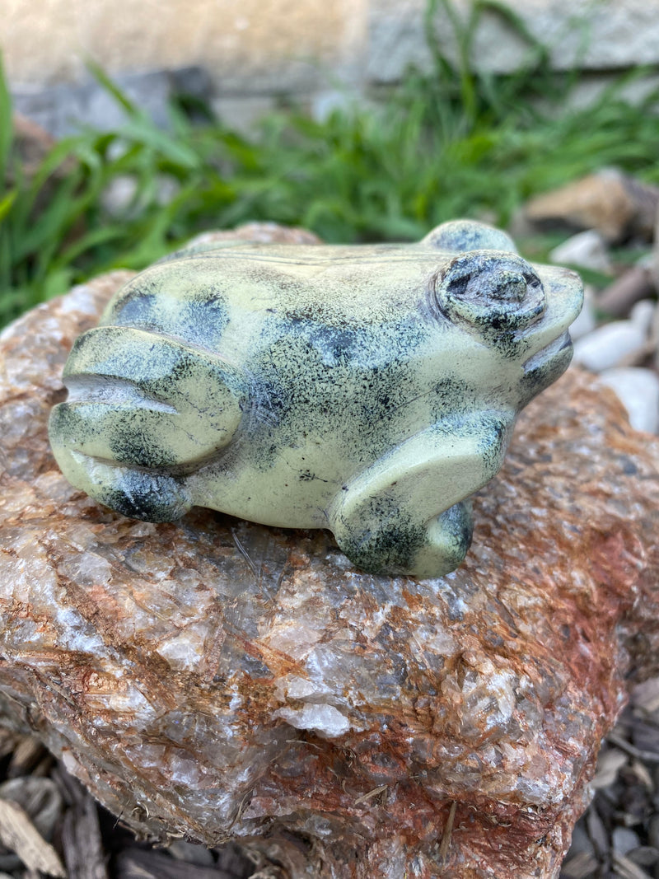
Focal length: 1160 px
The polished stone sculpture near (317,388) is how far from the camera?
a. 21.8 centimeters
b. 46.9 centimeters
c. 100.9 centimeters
a. 21.8 centimeters
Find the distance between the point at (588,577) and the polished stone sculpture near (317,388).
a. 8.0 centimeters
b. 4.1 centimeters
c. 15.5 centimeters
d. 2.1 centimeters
a. 8.0 centimeters
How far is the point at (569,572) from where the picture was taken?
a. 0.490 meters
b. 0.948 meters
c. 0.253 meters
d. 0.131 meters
c. 0.253 meters
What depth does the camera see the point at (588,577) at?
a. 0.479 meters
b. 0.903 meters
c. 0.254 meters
c. 0.254 meters
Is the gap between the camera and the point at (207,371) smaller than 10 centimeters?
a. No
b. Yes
a. No
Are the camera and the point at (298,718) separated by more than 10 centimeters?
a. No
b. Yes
b. Yes
